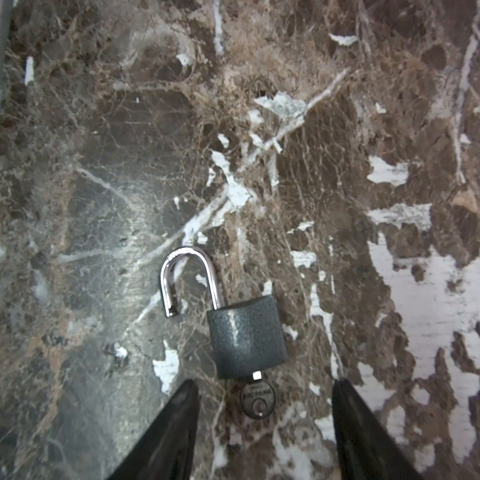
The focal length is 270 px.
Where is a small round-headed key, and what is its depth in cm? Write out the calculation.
Pixel: (257, 399)
Endpoints: (245, 385), (272, 411)
Size in pixels = √((272 - 245)² + (411 - 385)²) = 37 px
Actual size ≈ 1.6 cm
Depth = focal length × actual size / size in pixels = 270 × 1.6 / 37 = 11.7 cm
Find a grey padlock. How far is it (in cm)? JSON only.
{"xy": [245, 336], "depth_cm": 11.6}
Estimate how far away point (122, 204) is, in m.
0.134
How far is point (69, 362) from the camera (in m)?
0.121
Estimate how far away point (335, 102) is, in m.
0.153
